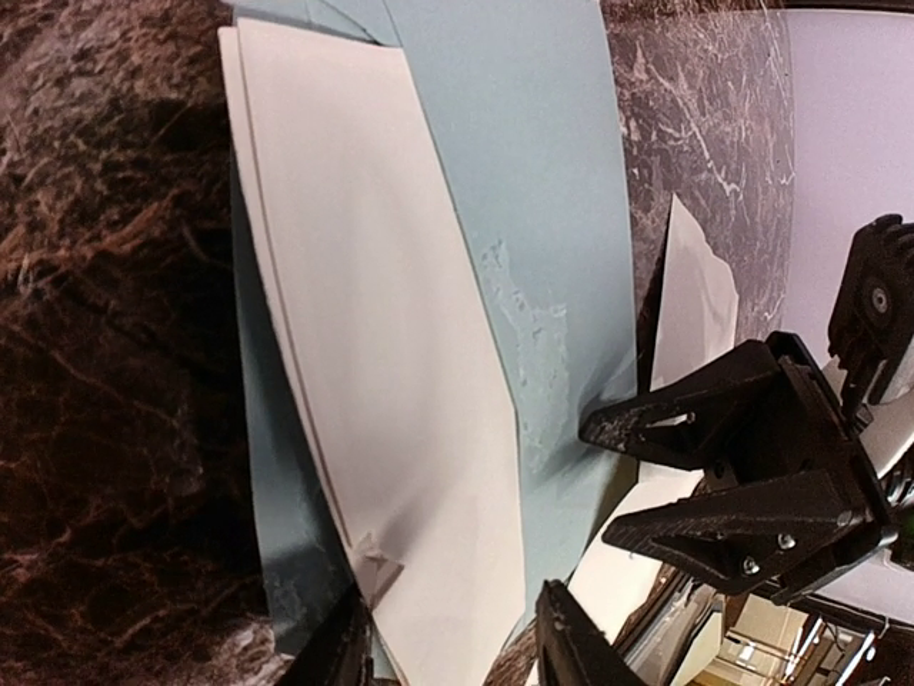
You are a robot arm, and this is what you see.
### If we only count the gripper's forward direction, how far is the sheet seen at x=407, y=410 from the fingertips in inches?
Something like 1.1 in.

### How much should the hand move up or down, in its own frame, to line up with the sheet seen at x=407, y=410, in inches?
Go 1.2 in up.

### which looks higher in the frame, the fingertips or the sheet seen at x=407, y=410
In the frame, the sheet seen at x=407, y=410 appears higher than the fingertips.

